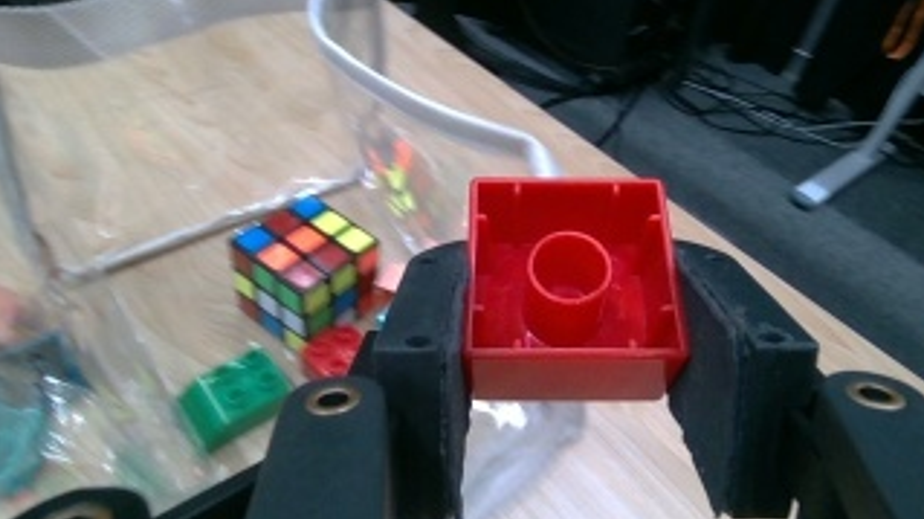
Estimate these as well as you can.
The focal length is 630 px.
Of the multicoloured cube at pixel (305, 253) and the red block at pixel (577, 317), the more distant from the viewpoint is the multicoloured cube.
Width-wise, the multicoloured cube at pixel (305, 253) comes in at 8 cm.
The Euclidean distance from the multicoloured cube at pixel (305, 253) to the red block at pixel (577, 317) measures 27 cm.
